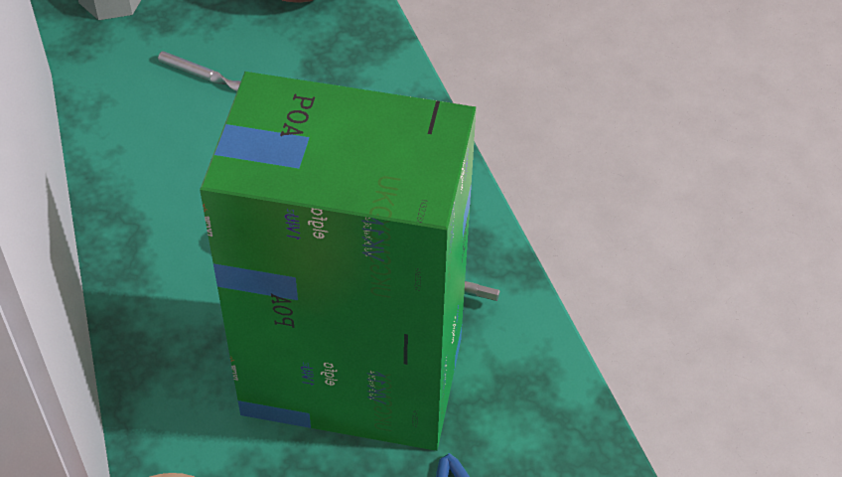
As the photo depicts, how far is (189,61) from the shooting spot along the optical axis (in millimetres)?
734

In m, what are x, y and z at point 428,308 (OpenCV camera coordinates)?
(0.003, 0.026, 0.515)

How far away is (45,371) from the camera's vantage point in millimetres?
444

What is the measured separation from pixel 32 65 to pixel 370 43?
0.197 m

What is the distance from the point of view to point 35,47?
663mm

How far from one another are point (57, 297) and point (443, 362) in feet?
0.499

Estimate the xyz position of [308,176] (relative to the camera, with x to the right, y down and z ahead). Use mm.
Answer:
(-40, -22, 487)

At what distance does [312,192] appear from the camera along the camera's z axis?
48.3cm

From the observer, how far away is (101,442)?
0.586m

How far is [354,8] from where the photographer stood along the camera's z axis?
76.8 centimetres

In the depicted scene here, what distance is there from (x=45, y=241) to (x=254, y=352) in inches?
3.82

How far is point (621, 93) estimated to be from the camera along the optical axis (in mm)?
2000

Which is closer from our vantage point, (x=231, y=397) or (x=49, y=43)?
(x=231, y=397)

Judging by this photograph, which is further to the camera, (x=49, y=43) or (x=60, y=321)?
(x=49, y=43)

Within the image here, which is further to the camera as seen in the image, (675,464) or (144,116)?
(675,464)

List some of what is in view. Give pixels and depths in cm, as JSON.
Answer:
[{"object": "box", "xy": [342, 254], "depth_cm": 49.8}]

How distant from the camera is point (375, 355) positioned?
548mm

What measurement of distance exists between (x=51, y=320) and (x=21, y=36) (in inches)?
6.64
